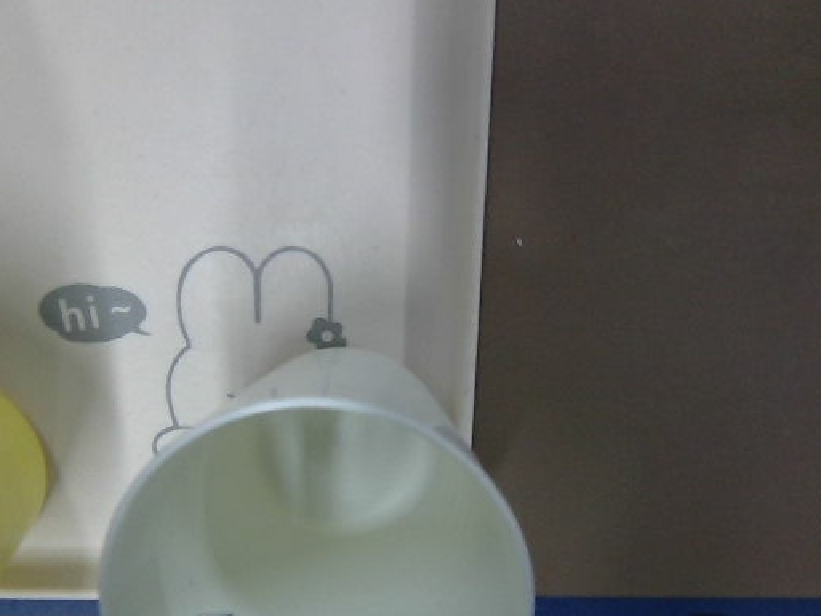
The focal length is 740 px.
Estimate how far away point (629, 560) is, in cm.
22.7
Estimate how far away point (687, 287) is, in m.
0.21
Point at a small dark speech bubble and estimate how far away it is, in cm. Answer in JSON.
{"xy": [80, 312], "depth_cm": 20.1}
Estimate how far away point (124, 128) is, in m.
0.19
